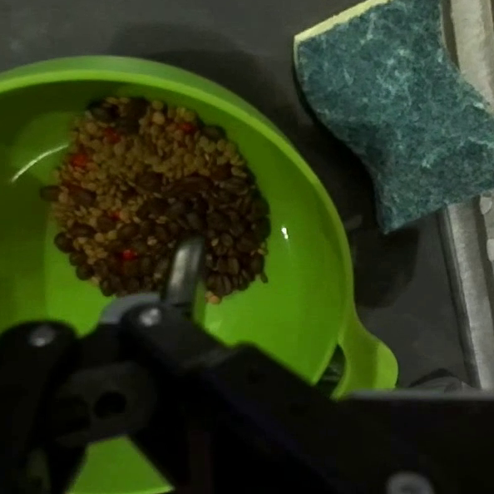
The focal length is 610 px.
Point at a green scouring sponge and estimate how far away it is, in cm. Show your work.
Pixel: (388, 93)
Endpoints: (335, 134), (462, 78)
Size in the image = √((462 − 335)² + (134 − 78)²) = 139 px
Real size ≈ 6.1 cm
Depth = focal length × real size ÷ size in the image = 610 × 6.1 ÷ 139 = 26.8 cm
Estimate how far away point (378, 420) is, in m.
0.084
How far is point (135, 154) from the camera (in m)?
0.269
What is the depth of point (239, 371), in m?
0.092
